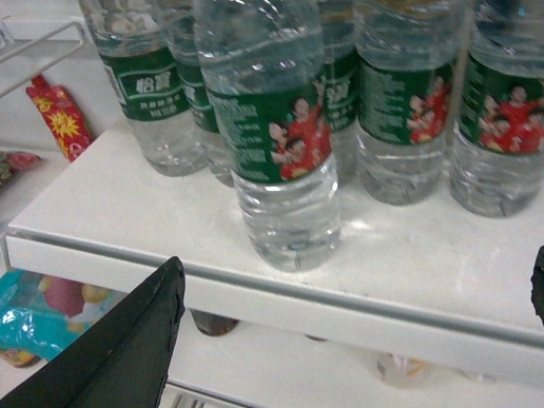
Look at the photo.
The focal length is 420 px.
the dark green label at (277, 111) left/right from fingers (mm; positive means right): -27
